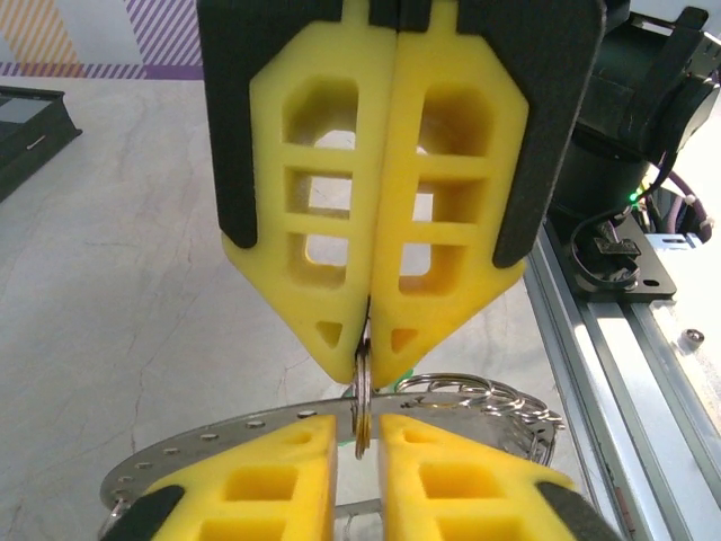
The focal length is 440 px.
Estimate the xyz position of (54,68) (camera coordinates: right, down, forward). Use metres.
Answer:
(-0.421, -0.286, 0.614)

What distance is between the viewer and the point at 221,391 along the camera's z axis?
255 millimetres

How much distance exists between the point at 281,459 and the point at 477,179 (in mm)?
55

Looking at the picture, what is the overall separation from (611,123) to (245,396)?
0.905 feet

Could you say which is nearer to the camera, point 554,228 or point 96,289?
point 96,289

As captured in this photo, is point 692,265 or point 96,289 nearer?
point 96,289

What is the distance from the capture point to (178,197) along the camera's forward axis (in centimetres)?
37.9

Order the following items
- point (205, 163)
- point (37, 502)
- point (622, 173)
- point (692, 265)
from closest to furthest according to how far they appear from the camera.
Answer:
point (37, 502), point (622, 173), point (692, 265), point (205, 163)

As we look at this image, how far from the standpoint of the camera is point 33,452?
22.9cm

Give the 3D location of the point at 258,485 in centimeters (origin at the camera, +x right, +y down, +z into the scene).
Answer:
(-1.6, 3.5, 7.3)

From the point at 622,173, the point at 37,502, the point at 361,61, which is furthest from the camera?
the point at 622,173

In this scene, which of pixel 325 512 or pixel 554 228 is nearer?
pixel 325 512

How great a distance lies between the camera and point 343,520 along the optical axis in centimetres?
21.0

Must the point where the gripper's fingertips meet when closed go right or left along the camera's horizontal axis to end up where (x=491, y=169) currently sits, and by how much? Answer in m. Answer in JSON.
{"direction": "right", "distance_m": 0.020}

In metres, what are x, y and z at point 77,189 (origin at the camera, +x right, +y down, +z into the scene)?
(-0.243, -0.072, 0.385)

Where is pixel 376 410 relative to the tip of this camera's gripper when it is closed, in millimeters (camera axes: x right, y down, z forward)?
(4, -6, 2)

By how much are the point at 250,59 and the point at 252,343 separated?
0.235 m

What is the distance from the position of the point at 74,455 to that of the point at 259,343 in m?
0.112

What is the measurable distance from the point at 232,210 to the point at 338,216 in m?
0.017

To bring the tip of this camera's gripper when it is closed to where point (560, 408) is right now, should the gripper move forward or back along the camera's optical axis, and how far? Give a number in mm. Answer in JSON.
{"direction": "forward", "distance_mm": 157}

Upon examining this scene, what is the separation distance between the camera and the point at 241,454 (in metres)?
0.073

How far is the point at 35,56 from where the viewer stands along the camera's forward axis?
604 mm

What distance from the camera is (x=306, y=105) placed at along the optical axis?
71 mm

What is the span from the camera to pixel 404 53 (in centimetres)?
6.0

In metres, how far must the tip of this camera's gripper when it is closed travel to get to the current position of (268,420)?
0.020

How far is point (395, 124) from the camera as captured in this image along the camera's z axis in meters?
0.064

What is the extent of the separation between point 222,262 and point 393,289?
27.0cm
